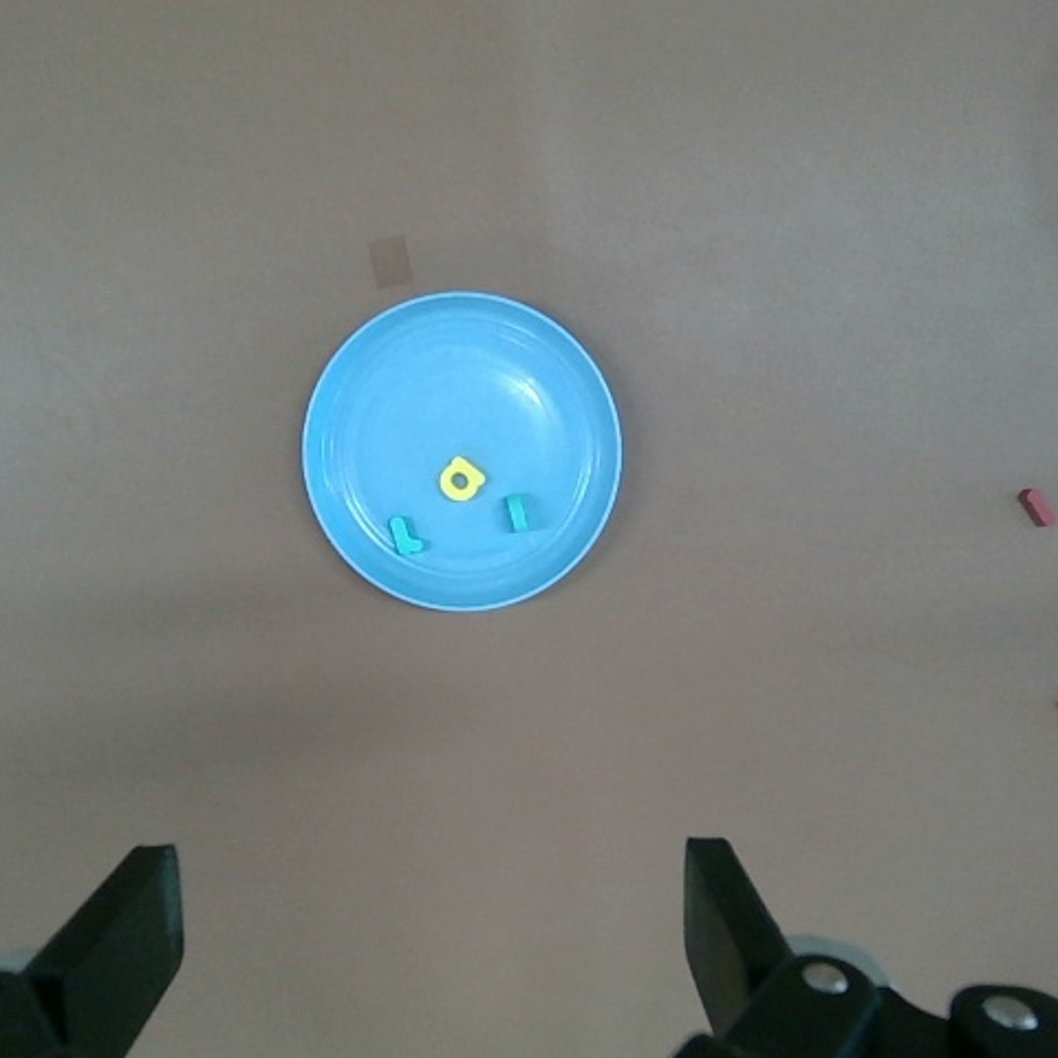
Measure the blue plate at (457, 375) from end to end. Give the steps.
True size ≈ 19.7 cm
Edges: (303, 451), (620, 451)
Size in the image = 620 - 303 = 317 px
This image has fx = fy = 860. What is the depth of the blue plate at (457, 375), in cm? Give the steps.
Distance from the camera = focal length × true size / size in the image = 860 × 19.7 / 317 = 53.4 cm
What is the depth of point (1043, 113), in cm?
52.2
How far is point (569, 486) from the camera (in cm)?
54.6
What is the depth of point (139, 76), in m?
0.518
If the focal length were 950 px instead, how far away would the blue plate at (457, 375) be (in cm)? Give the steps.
Distance from the camera = focal length × true size / size in the image = 950 × 19.7 / 317 = 59.0 cm
